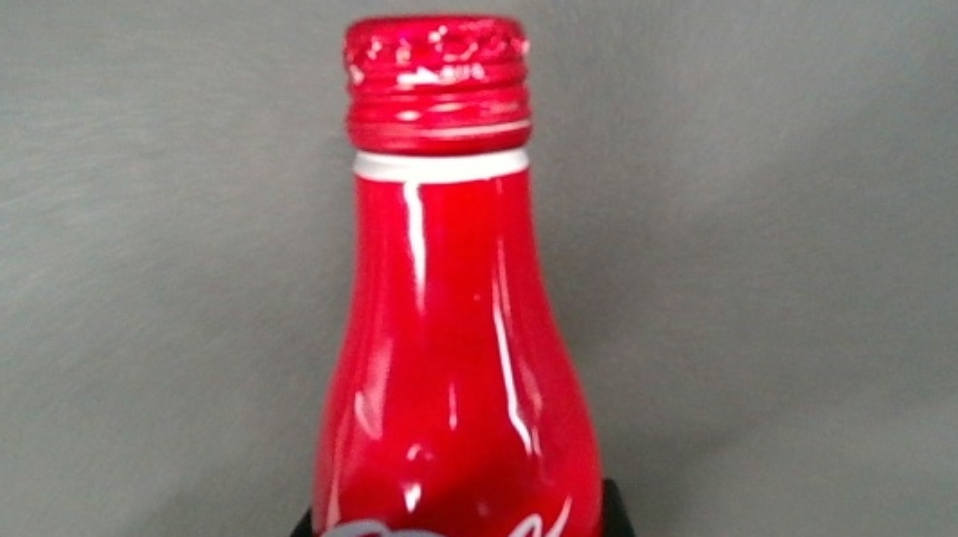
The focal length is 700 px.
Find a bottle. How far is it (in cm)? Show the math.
Location: (459, 476)
Edge pixels: (338, 361), (569, 361)
Span in pixels = 569 - 338 = 231 px
Physical span: about 3.7 cm
Distance from the camera = focal length * physical span / span in pixels = 700 * 3.7 / 231 = 11.2 cm
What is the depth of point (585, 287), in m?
0.157
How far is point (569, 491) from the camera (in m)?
0.110
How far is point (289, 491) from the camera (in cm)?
16.7
